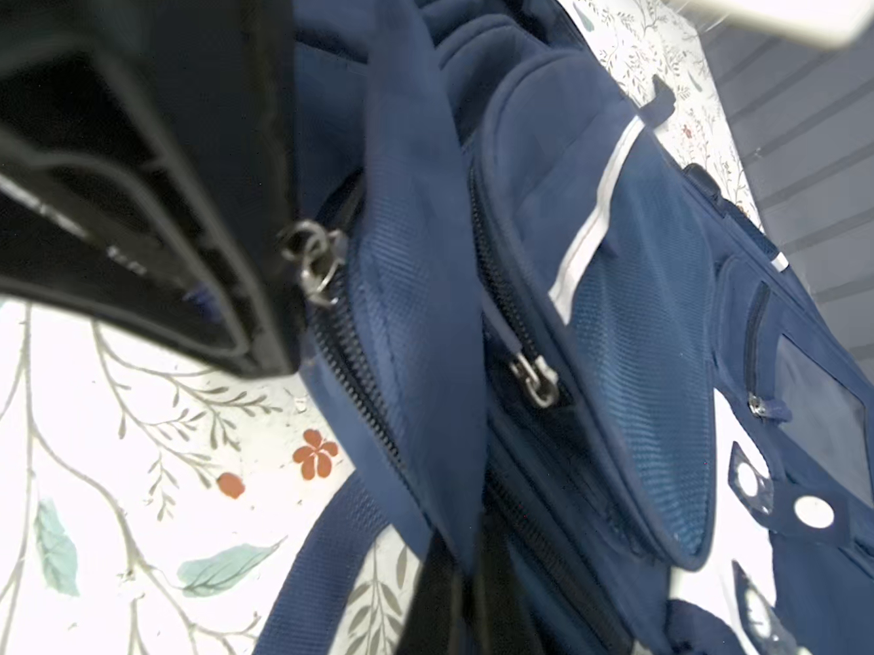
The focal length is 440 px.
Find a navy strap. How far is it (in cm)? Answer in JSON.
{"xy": [293, 644], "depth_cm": 14.2}
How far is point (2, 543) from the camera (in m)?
0.120
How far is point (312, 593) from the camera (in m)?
0.148
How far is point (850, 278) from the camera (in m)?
0.432
